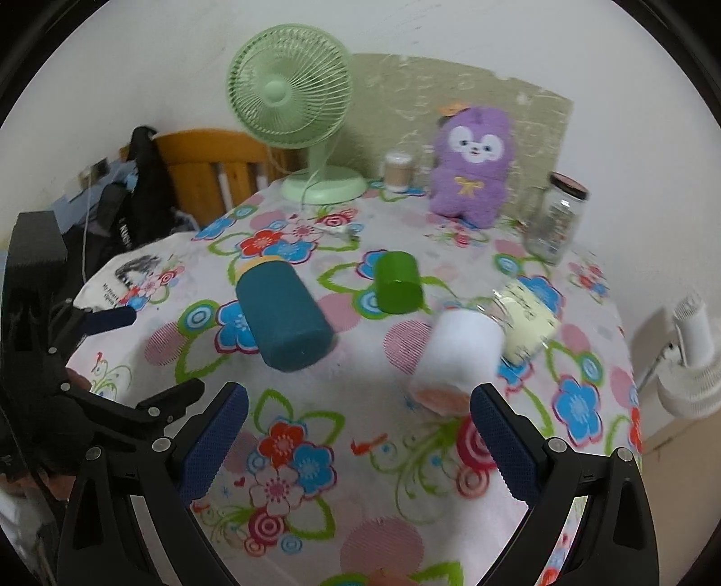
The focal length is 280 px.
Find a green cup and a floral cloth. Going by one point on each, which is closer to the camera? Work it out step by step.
Green cup: pixel (399, 290), depth ≈ 26.9 cm
Floral cloth: pixel (339, 481), depth ≈ 17.9 cm
Compare the depths: 17.9 < 26.9
Closer to the camera: floral cloth
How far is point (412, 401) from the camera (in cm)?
22.7
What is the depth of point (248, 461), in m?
0.184
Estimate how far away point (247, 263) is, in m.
0.351
